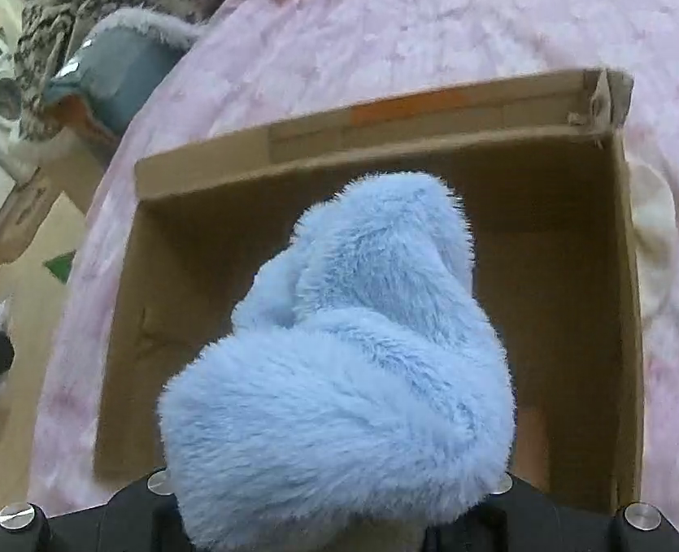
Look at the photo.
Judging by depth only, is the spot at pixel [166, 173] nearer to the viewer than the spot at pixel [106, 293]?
yep

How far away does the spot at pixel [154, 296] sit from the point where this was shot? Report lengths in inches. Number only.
12.5

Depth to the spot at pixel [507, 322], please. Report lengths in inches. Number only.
11.2

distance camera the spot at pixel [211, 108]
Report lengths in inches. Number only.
23.9

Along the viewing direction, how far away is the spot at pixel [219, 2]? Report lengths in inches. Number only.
29.6

